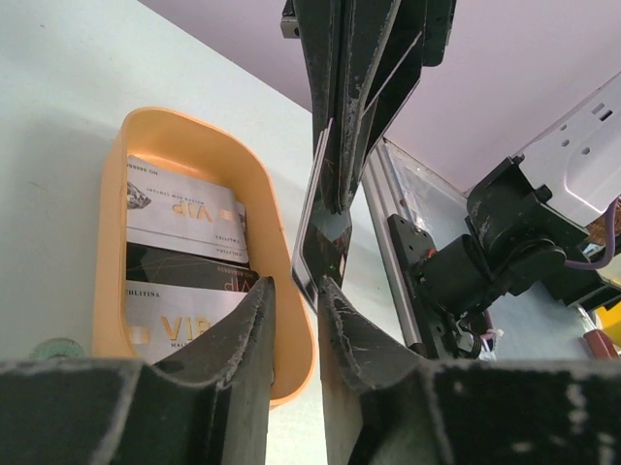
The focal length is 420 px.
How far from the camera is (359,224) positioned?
430mm

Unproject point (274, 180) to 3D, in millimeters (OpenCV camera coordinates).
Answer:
(-33, -47, 376)

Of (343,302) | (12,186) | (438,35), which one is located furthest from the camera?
(12,186)

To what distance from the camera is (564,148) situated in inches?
12.47

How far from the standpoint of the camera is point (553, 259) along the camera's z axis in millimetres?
331

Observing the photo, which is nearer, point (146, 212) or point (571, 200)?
point (146, 212)

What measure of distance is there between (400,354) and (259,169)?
231 millimetres

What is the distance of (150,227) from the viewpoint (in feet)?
0.765

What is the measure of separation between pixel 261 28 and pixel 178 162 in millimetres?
307

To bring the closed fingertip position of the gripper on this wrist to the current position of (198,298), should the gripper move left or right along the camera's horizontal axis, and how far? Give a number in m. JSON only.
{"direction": "left", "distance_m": 0.056}

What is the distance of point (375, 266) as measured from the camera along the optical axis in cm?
40.1

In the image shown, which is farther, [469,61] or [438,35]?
[469,61]

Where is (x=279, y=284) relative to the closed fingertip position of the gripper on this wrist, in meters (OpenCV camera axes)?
(-0.013, 0.013, 0.101)

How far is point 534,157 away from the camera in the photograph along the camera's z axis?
13.22 inches

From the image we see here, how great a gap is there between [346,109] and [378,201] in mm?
347

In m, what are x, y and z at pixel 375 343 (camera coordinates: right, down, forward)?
(0.013, 0.023, 0.085)

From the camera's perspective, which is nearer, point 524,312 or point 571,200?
point 571,200

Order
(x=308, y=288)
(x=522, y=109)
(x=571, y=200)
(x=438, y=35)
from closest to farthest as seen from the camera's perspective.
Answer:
(x=308, y=288)
(x=438, y=35)
(x=571, y=200)
(x=522, y=109)

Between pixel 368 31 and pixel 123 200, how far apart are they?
0.437ft

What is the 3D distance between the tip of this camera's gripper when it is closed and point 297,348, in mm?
84

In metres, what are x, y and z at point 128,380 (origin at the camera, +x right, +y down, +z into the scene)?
(-0.014, 0.012, 0.032)

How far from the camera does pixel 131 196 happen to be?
23.8cm

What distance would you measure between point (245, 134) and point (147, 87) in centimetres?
9.6

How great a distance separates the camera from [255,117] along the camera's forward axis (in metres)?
0.429

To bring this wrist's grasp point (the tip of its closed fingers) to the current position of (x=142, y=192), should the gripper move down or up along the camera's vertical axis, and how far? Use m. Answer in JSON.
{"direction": "up", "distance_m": 0.042}

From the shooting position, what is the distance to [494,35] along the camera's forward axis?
562 millimetres

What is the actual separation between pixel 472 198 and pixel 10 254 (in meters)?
0.351
